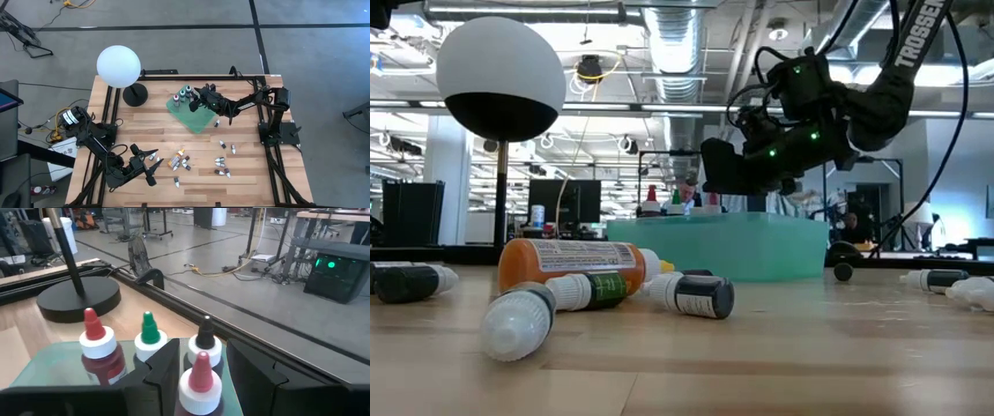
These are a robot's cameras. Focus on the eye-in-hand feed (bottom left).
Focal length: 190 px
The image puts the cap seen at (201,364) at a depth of 4.4 in.
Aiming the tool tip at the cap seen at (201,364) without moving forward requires 0.0 in to the left and 0.5 in down.
